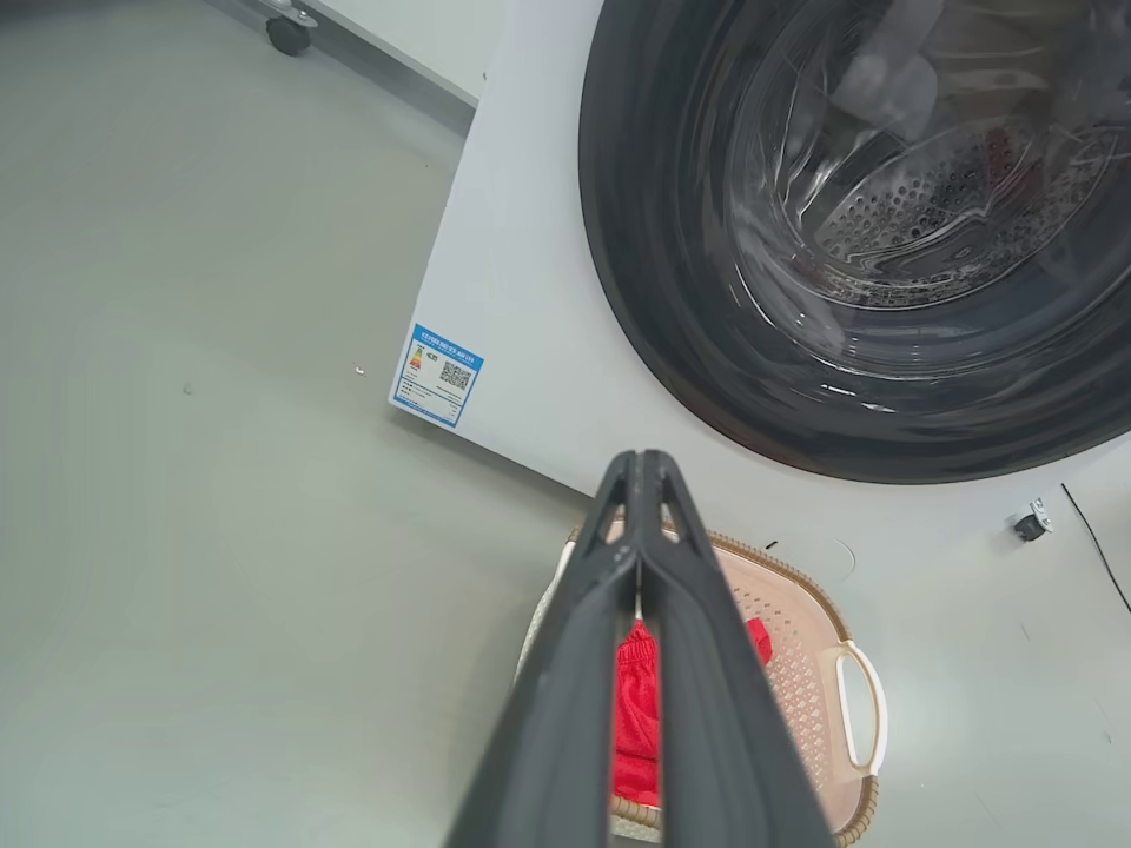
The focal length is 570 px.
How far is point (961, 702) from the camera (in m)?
0.863
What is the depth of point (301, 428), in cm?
56.3
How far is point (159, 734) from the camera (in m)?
0.367
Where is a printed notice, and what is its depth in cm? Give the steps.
Pixel: (438, 375)
Endpoints: (404, 362), (470, 391)
Size in pixels = sqrt((470 - 404)^2 + (391 - 362)^2) = 72 px
True size ≈ 7.0 cm
Depth = focal length * true size / size in pixels = 570 * 7.0 / 72 = 55.4 cm
